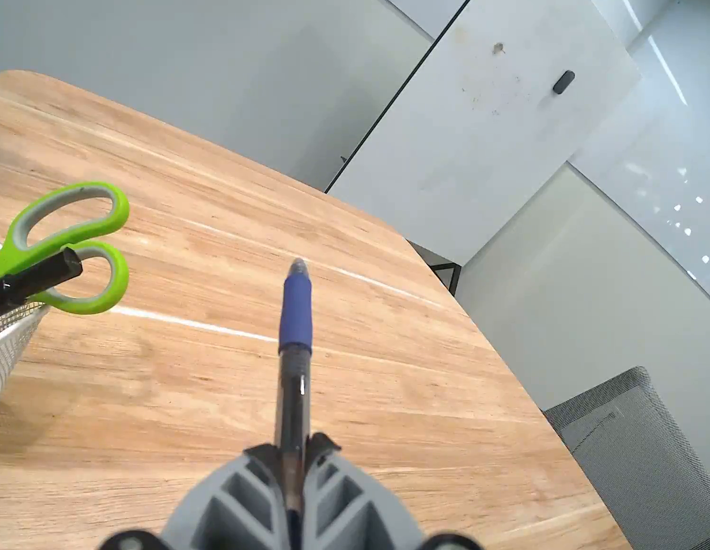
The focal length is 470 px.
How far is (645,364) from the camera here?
235.8 cm

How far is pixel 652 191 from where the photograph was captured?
2.572m

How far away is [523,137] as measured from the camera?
100.53 inches

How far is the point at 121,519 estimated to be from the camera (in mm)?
267

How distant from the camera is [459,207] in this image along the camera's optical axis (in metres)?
2.751

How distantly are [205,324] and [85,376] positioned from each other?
155 millimetres

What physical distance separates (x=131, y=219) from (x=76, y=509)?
0.362 m

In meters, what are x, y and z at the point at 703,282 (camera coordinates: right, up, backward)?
(1.760, -0.010, -2.263)

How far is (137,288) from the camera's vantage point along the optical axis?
0.446 metres

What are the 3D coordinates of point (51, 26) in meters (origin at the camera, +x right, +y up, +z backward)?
(-1.166, 1.014, -1.621)

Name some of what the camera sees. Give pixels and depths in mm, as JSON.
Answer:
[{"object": "pen", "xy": [296, 341], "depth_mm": 161}]

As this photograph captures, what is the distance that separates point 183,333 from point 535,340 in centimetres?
271.5

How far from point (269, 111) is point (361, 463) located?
2.065 m

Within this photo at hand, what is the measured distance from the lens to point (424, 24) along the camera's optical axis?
224.1cm

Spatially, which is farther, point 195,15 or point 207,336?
point 195,15

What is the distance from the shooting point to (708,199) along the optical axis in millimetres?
2341

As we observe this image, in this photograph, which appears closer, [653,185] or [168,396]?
[168,396]

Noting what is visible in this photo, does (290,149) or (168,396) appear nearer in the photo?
(168,396)
